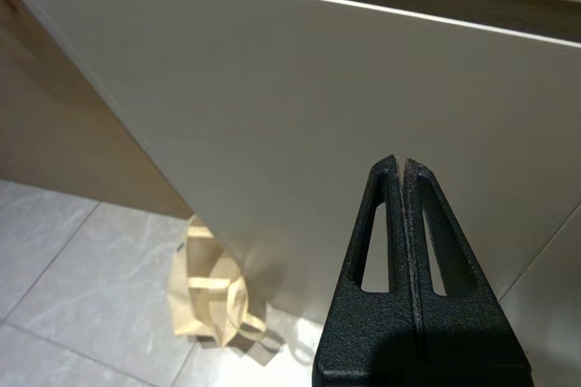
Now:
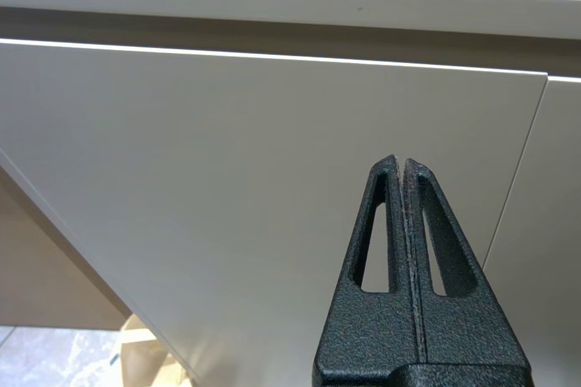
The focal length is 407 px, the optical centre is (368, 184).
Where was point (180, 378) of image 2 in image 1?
[236, 274]
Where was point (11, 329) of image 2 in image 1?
[97, 203]
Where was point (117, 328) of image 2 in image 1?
[183, 217]
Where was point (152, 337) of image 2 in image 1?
[211, 236]
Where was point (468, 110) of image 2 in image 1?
[573, 92]
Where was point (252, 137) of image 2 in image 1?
[322, 82]
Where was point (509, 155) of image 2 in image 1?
out of view
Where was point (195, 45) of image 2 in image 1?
out of view
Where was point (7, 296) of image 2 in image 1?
[92, 175]
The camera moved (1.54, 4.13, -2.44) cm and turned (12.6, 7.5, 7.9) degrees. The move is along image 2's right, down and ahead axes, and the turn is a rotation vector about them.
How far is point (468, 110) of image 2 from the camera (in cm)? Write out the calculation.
In image 1: (573, 92)
Lens distortion: small
Corrected for the turn = (573, 92) rotated by (-12.6, -7.5, -7.9) degrees = (498, 164)
Shift in y = 164 - 110 = 54 px
Pixels from centre = 164 - 184 = -20 px
Depth = (focal length * move down - pixels from centre * move ahead) / shift = (407 * 4.13 - (-20) * (-2.44)) / 54 = (1680.91 - 48.8) / 54 = 1632.11 / 54 = 30.2 cm
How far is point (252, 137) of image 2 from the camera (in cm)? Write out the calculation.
In image 1: (322, 82)
Lens distortion: small
Corrected for the turn = (322, 82) rotated by (-12.6, -7.5, -7.9) degrees = (261, 183)
Shift in y = 183 - 137 = 46 px
Pixels from centre = 183 - 184 = -1 px
Depth = (focal length * move down - pixels from centre * move ahead) / shift = (407 * 4.13 - (-1) * (-2.44)) / 46 = (1680.91 - 2.44) / 46 = 1678.47 / 46 = 36.5 cm
